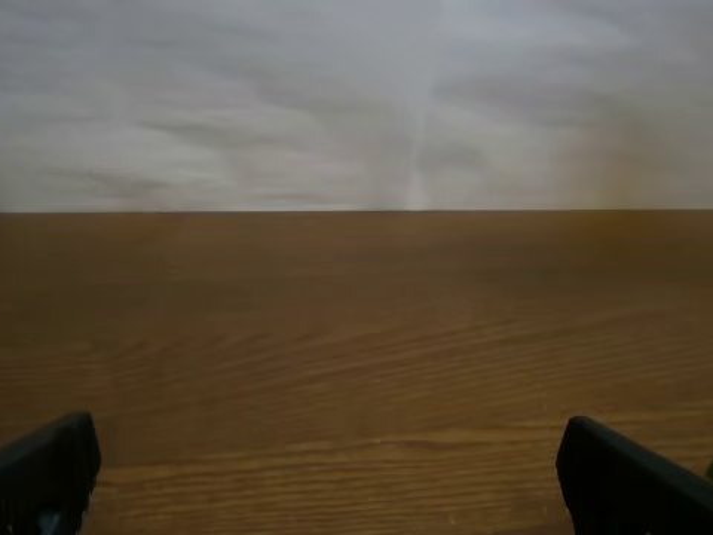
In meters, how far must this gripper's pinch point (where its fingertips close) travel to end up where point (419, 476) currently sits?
0.231

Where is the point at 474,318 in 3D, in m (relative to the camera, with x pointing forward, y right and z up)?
(0.465, 0.111, -0.049)

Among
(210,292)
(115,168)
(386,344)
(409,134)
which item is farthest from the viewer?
(409,134)

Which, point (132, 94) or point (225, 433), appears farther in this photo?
point (132, 94)

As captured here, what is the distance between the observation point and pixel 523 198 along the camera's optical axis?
725 millimetres

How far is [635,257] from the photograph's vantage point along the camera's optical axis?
62.8cm

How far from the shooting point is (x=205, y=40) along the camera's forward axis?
52.0cm

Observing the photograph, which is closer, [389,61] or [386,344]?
[386,344]

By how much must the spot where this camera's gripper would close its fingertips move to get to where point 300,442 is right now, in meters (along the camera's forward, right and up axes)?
(0.217, -0.030, -0.079)

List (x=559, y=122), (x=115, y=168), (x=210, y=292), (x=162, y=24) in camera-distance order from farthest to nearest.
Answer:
(x=559, y=122), (x=115, y=168), (x=162, y=24), (x=210, y=292)

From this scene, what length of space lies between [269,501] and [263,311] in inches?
7.49

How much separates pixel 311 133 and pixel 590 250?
0.384m

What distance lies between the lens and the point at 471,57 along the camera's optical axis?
0.601 m

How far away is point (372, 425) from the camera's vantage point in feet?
1.090

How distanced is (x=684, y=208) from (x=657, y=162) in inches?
4.60

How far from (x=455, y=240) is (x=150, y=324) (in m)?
0.379

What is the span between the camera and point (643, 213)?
77.3 centimetres

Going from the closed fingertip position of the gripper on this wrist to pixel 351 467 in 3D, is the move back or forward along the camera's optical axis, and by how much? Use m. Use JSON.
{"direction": "forward", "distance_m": 0.205}

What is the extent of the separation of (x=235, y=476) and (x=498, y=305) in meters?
0.308

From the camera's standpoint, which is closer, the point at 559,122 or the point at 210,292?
the point at 210,292

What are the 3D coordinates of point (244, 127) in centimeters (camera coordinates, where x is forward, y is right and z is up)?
(57.7, -13.7, 17.1)

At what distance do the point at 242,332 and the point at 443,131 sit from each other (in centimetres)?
39.4

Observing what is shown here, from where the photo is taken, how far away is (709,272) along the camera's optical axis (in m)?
0.611

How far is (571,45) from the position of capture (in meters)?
0.623

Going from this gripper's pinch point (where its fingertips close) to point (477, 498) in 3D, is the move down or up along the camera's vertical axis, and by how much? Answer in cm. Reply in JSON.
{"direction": "down", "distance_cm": 10.3}

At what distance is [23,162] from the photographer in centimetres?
53.2

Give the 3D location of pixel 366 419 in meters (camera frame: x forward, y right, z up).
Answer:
(0.337, 0.006, -0.106)
